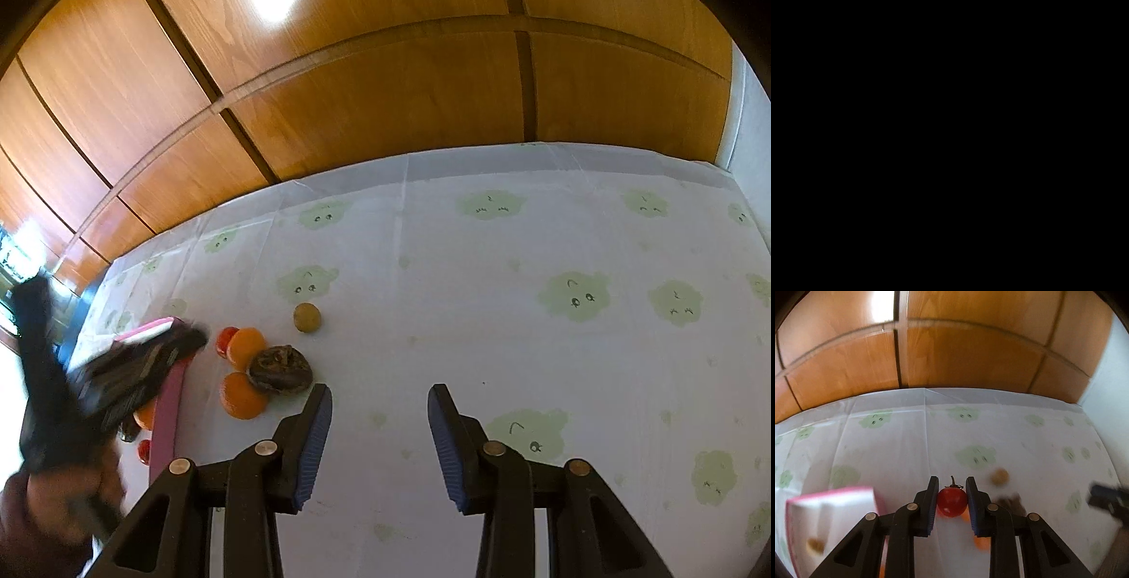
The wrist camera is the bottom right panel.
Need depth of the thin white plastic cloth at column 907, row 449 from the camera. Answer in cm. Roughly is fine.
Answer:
It's roughly 20 centimeters from the lens.
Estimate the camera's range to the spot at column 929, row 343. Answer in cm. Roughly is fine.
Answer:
It's 25 centimeters away.
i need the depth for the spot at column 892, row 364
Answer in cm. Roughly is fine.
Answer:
The depth is 26 centimeters.
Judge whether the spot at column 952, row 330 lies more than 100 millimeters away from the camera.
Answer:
yes
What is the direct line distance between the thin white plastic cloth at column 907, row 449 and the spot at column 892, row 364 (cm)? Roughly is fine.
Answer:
Best guess: 21 centimeters.
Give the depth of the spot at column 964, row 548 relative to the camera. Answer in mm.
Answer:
Somewhere near 119 millimeters.
